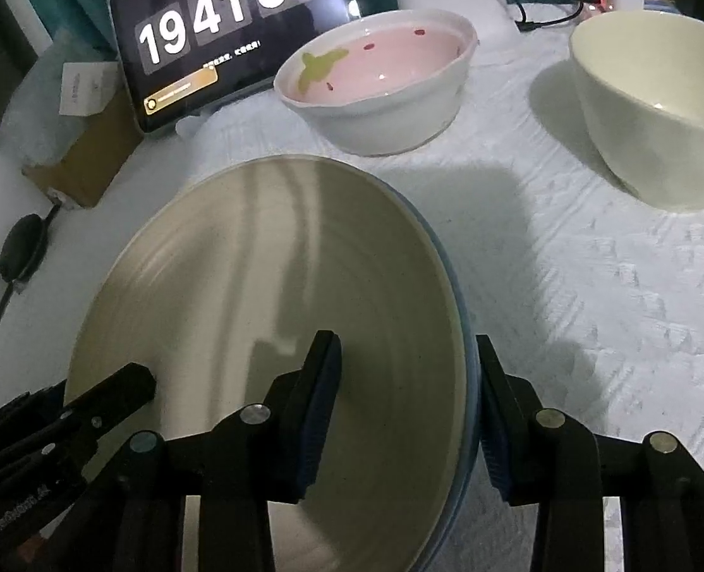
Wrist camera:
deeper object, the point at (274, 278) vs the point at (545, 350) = the point at (274, 278)
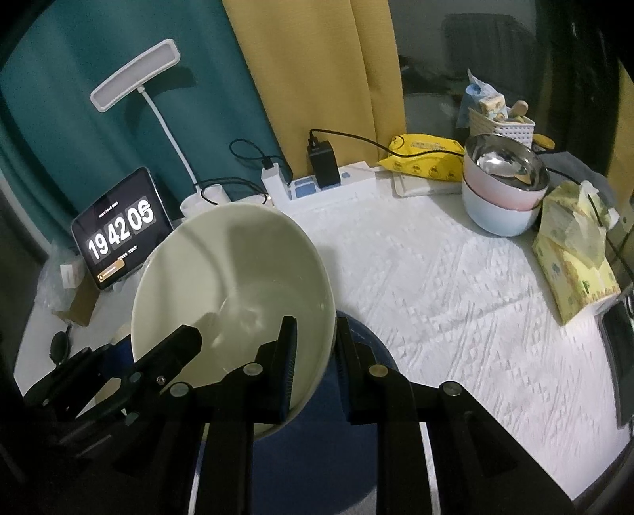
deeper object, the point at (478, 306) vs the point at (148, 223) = the point at (148, 223)
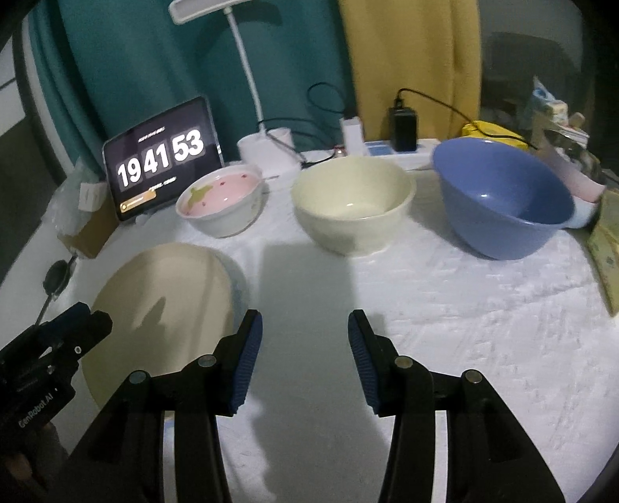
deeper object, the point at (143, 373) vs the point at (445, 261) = the point at (445, 261)
